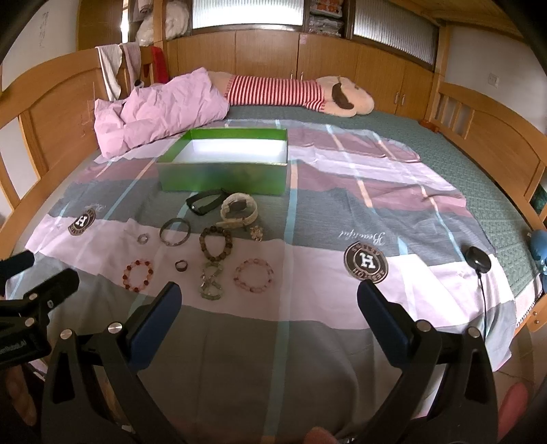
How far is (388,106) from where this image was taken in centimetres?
116.3

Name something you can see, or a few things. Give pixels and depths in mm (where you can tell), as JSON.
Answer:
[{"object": "white watch", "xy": [238, 208], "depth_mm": 382}, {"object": "pink bead bracelet", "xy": [253, 275]}, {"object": "metal bangle", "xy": [174, 232]}, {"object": "black band", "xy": [204, 200]}, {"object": "empty green box", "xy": [222, 175], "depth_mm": 393}, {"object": "cable", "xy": [483, 295]}]

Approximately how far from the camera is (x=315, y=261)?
311mm

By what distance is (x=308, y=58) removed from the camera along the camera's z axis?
38.97 inches

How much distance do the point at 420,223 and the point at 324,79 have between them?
98.6 cm

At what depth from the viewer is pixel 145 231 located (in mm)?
340

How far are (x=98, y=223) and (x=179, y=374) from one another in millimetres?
363

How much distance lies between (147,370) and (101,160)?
2.358 feet

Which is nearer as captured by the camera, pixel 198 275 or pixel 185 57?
pixel 198 275

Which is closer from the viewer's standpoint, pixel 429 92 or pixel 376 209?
pixel 376 209

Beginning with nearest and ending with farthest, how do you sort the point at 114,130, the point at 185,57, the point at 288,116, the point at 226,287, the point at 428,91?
the point at 226,287 < the point at 114,130 < the point at 288,116 < the point at 185,57 < the point at 428,91

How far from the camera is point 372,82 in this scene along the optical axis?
3.459 feet

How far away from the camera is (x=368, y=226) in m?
0.359

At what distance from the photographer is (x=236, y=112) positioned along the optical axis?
2.848ft

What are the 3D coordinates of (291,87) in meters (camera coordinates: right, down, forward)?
(0.110, -0.710, 0.948)

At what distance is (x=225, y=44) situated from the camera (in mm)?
912

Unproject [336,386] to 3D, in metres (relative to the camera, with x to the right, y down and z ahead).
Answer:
(0.075, 0.187, 0.176)

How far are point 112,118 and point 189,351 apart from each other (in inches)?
31.19
